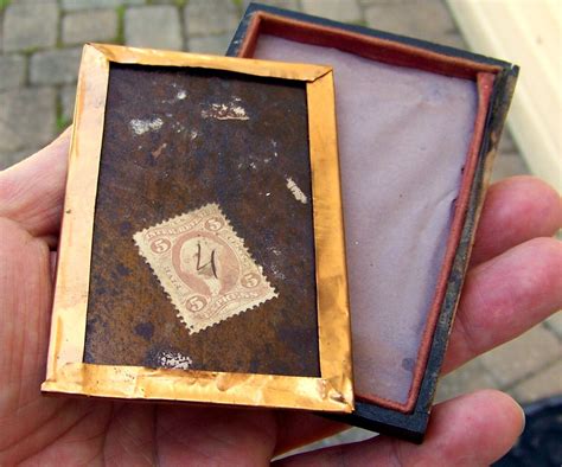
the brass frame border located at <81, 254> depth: 22.9 centimeters
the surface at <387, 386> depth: 23.8 centimeters
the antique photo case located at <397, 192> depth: 26.2 centimeters
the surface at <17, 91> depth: 37.8 centimeters
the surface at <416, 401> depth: 23.3 centimeters
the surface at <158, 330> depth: 22.6 centimeters
